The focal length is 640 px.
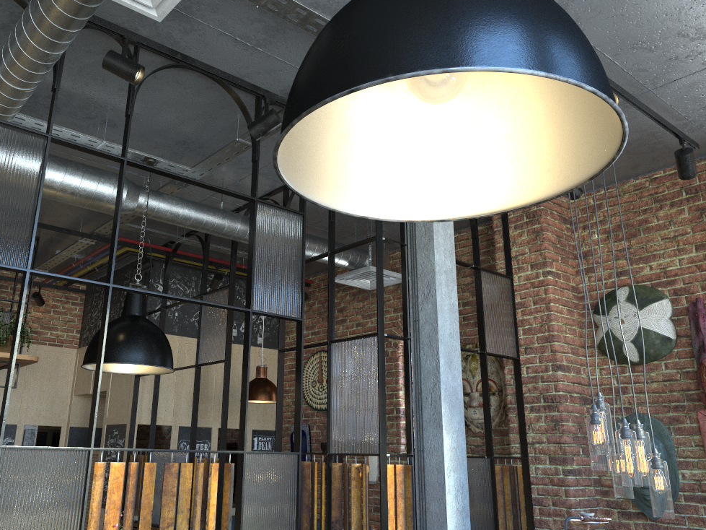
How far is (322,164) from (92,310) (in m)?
6.72

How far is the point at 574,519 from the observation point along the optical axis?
2876 millimetres

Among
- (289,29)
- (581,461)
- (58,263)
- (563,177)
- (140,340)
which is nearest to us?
(563,177)

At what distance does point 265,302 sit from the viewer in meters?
3.20

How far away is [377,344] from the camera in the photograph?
145 inches

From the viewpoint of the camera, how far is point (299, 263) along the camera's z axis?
3.42 m

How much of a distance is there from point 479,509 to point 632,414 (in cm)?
117

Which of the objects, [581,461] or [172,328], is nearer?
[581,461]

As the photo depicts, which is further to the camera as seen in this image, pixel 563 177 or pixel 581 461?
pixel 581 461

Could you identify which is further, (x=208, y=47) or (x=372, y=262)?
(x=372, y=262)

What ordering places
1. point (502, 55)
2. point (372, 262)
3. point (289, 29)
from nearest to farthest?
point (502, 55) < point (289, 29) < point (372, 262)

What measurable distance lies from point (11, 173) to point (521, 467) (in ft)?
12.0

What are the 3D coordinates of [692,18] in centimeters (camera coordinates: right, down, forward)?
(152, -111, 298)

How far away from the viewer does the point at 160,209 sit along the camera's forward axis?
13.8 feet

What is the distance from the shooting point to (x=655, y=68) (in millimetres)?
3364

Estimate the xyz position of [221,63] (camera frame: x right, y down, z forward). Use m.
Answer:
(-0.68, -1.04, 3.20)

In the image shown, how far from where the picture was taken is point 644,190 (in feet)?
15.1

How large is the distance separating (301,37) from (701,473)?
3.44 meters

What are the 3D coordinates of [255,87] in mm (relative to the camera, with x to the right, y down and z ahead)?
(-492, -897, 3150)

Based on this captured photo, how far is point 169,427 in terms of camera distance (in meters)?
6.10

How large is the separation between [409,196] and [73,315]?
698 cm

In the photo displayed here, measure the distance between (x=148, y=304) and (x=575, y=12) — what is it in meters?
4.73

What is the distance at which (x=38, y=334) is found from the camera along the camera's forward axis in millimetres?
6992
